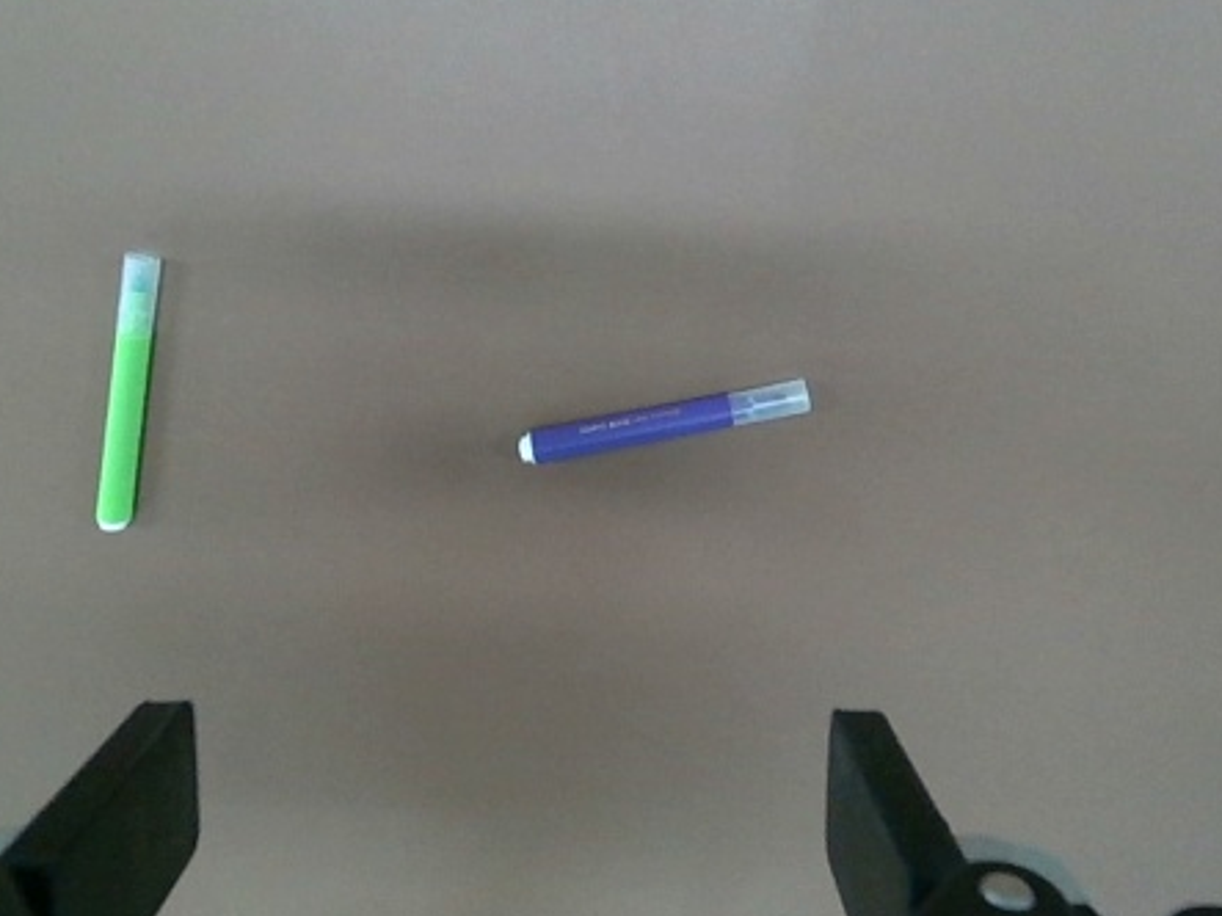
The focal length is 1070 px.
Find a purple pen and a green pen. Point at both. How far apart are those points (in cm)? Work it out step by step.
Purple pen: at (666, 423), depth ≈ 48.6 cm
Green pen: at (122, 393), depth ≈ 49.1 cm
Difference in the image plane ≈ 25.0 cm
Depth difference = 49.1 − 48.6 = 0.5 cm
Distance = √(difference in the image plane² + depth difference²) = √(25.0² + 0.5²) = 25.0 cm
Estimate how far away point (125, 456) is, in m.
0.499
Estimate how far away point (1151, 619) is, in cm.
51.5
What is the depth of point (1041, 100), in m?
0.457
